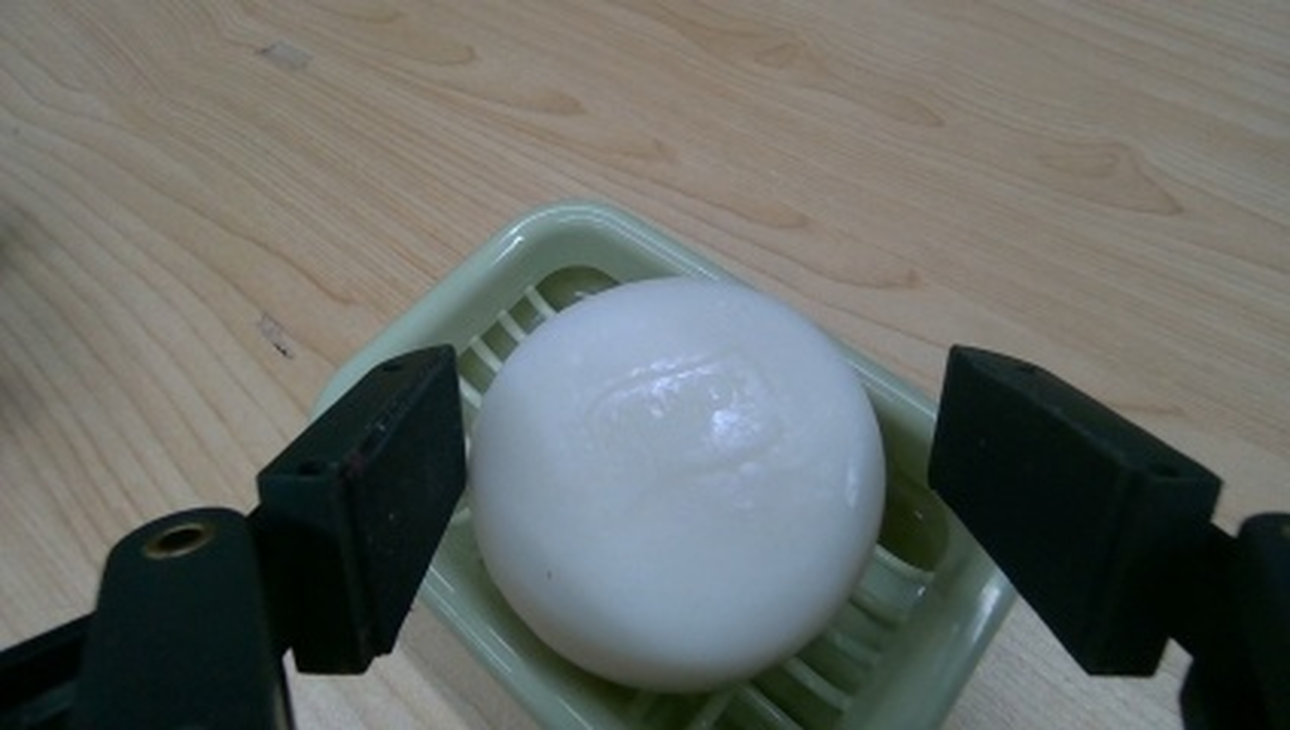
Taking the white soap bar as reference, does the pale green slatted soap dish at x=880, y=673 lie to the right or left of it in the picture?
Right.
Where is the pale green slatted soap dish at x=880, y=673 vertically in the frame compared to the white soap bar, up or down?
Down.
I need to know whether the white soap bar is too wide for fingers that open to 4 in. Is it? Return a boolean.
False
